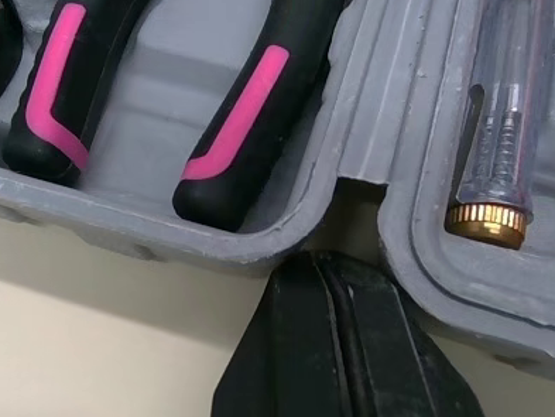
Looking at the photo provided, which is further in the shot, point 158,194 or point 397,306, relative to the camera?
point 158,194

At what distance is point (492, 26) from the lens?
0.342 ft

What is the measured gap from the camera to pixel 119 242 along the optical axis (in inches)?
3.56

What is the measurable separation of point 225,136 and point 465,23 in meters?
0.047

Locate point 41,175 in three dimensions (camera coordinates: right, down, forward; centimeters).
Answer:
(-4.0, -0.5, 9.3)

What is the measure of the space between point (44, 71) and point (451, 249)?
0.240 ft

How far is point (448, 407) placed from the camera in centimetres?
6.1

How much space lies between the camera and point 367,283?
82 millimetres

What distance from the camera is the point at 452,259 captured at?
0.270 feet

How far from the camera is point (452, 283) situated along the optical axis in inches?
3.10

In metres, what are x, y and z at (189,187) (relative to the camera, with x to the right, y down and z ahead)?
(-0.013, -0.003, 0.085)

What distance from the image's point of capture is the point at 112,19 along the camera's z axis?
0.340ft

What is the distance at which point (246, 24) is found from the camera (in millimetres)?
110

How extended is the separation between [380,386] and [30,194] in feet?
0.191

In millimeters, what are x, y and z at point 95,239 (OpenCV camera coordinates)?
(-31, 5, 94)

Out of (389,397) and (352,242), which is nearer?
(389,397)

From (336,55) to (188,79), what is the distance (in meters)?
0.029

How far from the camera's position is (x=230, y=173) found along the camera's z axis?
0.085m

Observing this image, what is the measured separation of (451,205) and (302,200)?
0.026m

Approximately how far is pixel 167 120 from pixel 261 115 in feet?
0.083

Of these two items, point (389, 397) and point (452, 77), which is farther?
point (452, 77)
